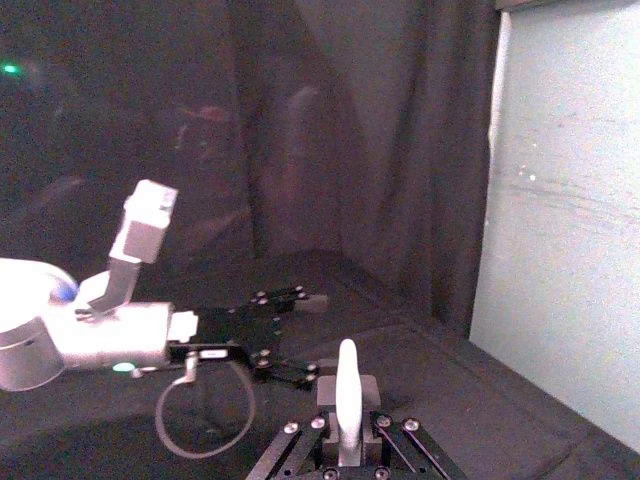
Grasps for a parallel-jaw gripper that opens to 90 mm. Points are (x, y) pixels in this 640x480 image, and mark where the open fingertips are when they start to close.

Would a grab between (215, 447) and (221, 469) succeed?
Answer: Yes

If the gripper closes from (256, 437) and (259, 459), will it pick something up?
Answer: No

